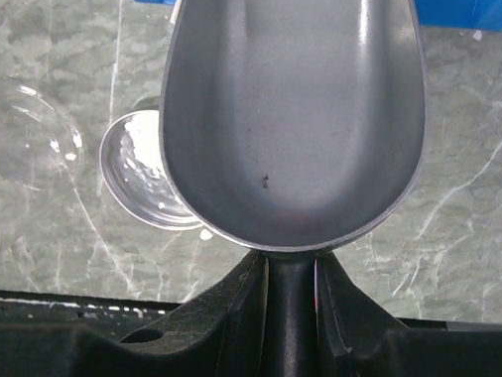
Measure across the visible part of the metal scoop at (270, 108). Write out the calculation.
True size ≈ 8.1 cm
Edge pixels: (162, 108), (425, 108)
Size in pixels = 425 - 162 = 263 px
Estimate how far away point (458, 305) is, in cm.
32.3
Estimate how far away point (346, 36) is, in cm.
15.7
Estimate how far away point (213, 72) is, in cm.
15.2
